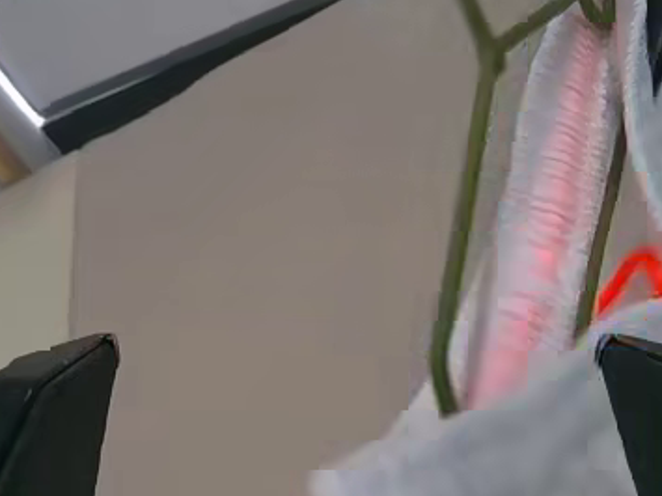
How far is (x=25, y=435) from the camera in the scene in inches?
2.69

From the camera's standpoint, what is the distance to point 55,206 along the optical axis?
0.634m

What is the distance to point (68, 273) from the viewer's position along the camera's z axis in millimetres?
540

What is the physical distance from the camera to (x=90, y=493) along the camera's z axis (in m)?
0.087

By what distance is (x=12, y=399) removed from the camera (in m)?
0.072
